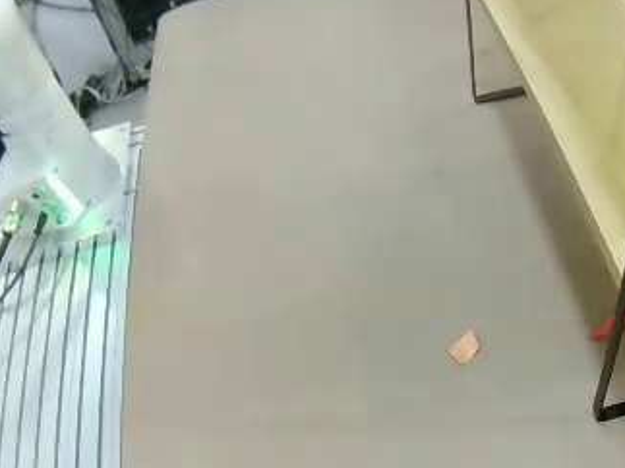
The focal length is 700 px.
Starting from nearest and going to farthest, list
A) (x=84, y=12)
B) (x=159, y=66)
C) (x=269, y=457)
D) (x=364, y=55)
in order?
1. (x=269, y=457)
2. (x=364, y=55)
3. (x=159, y=66)
4. (x=84, y=12)

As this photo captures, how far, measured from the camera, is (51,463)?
752mm

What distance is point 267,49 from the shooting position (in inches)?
36.24

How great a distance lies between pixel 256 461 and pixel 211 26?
2.229 feet

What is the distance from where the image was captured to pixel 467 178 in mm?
686

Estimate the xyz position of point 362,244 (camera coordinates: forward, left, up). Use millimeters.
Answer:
(661, -47, -10)

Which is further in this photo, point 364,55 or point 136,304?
point 364,55

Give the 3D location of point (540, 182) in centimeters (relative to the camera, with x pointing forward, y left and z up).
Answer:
(66.0, -22.1, 5.4)

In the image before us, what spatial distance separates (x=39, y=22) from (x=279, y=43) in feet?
6.222

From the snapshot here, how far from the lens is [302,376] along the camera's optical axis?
1.913 ft

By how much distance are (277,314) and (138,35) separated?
2.126 meters

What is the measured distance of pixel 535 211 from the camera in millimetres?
639

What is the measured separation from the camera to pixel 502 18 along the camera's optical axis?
580 mm

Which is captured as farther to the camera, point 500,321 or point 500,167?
point 500,167

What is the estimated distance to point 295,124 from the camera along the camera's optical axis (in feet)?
2.633

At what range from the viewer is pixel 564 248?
23.77 inches

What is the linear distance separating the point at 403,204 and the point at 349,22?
353 mm

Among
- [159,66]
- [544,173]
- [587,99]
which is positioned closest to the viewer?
[587,99]

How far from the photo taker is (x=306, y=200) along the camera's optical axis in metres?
0.718

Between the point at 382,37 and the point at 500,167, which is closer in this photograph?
the point at 500,167

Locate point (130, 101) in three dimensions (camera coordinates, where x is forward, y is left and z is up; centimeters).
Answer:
(255.2, 68.4, 50.5)

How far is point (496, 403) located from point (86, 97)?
7.806 feet

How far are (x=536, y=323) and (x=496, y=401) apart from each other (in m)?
0.080
